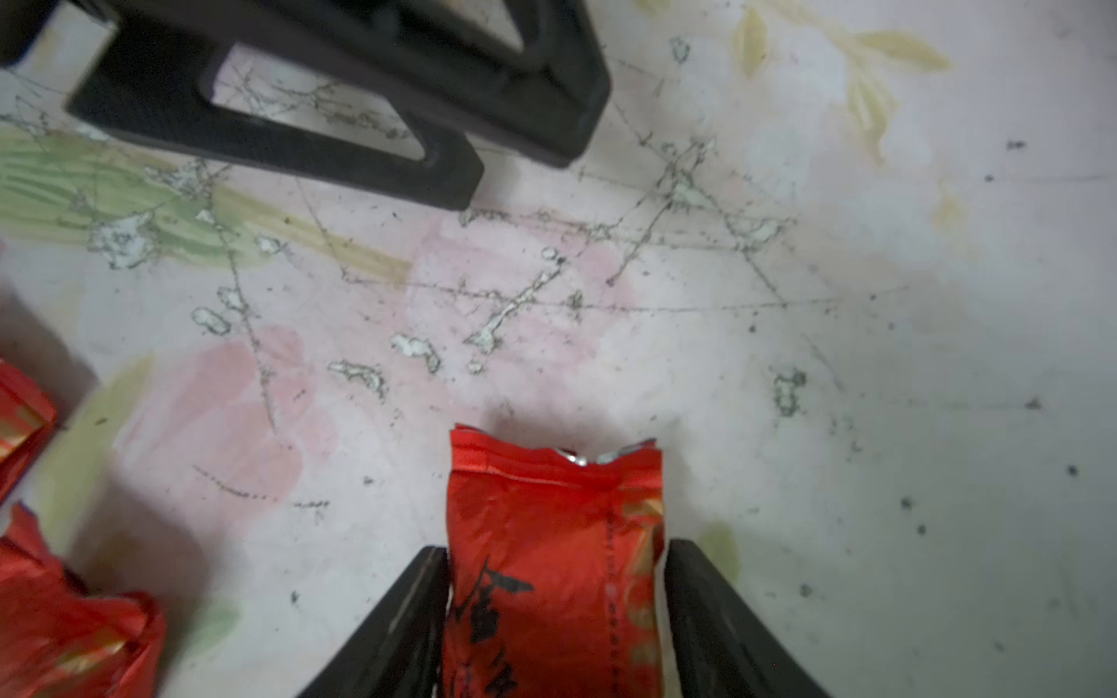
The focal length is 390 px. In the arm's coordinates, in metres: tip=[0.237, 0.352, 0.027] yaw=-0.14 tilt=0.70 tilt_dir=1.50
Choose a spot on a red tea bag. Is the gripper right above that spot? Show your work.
Red tea bag: at (554, 520)
Going straight down, the gripper lands at: (555, 563)
Offset right in the image ≈ 0.000 m
Offset up in the image ≈ 0.012 m
Image right, in the arm's axes = (cos(yaw), sin(yaw)) = (cos(-0.14), sin(-0.14)) = (0.990, -0.140)
Image up, in the arm's axes = (-sin(yaw), cos(yaw)) = (0.140, 0.990)
Move = offset right * image right + offset up * image up = 0.000 * (0.990, -0.140) + 0.012 * (0.140, 0.990) = (0.002, 0.012) m
New position = tip + move = (0.237, 0.352) + (0.002, 0.012) = (0.239, 0.364) m
Distance to move = sqrt(0.002^2 + 0.012^2) = 0.012 m
Lined up (within 0.02 m)? 0.012 < 0.02, so yes
